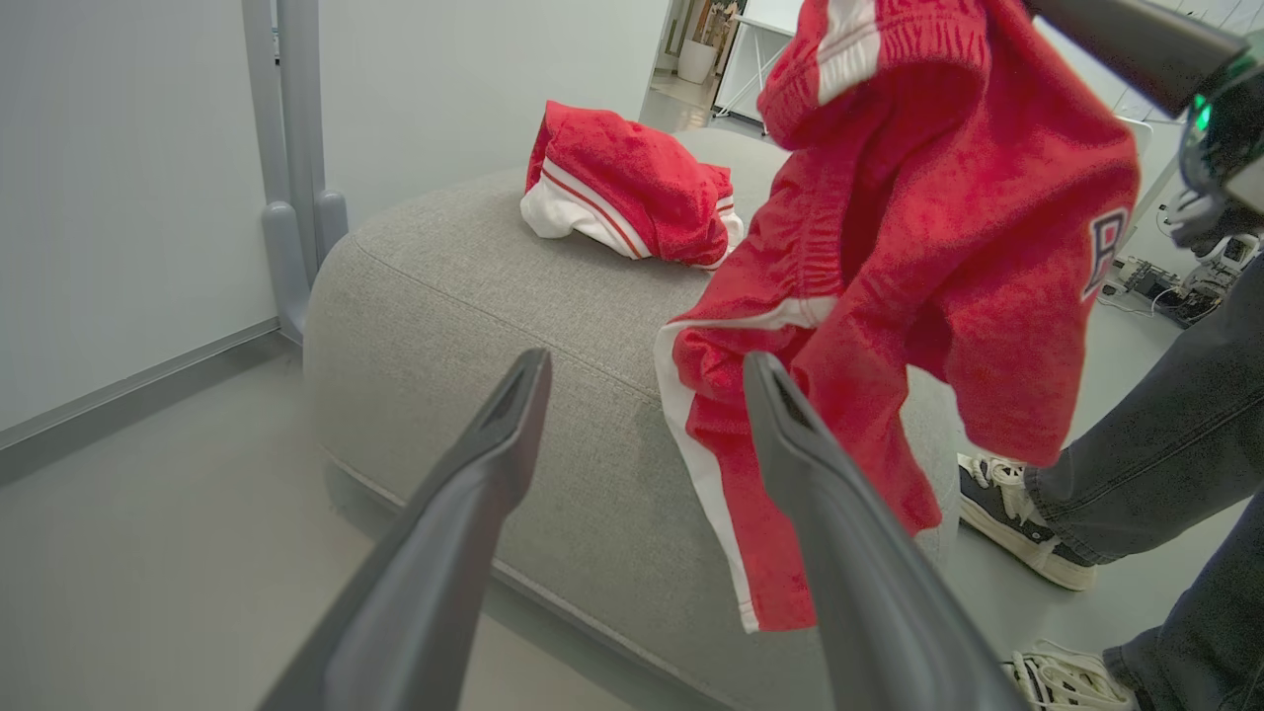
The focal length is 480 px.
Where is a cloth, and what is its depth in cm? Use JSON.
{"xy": [620, 189], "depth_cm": 35.9}
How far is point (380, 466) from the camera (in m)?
0.416
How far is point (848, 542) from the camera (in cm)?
6.4
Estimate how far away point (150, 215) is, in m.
0.453
